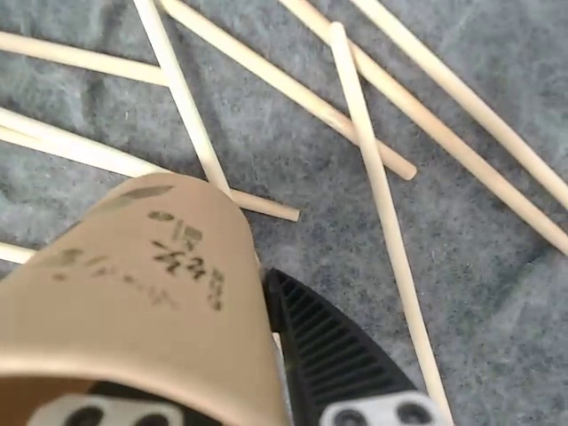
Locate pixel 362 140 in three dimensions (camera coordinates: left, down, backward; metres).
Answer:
(-0.024, -0.025, -0.138)

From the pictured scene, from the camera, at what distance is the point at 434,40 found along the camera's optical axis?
136 millimetres

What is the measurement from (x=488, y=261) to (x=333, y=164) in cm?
6.6

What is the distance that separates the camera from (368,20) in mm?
137

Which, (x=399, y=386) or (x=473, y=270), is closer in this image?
(x=399, y=386)

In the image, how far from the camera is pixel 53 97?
14.4cm

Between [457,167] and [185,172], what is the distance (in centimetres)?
9.7

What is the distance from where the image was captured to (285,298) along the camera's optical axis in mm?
117

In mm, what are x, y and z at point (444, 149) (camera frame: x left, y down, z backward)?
(-53, -23, -141)

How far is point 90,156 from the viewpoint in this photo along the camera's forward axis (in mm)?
145

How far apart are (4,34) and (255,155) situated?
9.8 cm

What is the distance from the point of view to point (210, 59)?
14.0 centimetres

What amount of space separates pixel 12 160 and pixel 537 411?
0.712 feet

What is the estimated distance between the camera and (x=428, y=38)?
5.36 inches

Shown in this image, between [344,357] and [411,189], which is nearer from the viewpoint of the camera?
[344,357]

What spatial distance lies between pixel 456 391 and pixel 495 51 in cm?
12.3

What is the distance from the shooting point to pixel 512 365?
0.489 feet

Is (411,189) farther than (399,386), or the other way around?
(411,189)

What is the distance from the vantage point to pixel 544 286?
146 mm

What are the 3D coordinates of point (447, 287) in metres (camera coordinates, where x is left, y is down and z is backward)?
(-0.057, 0.027, -0.147)

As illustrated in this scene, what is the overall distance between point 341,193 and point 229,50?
0.063 metres
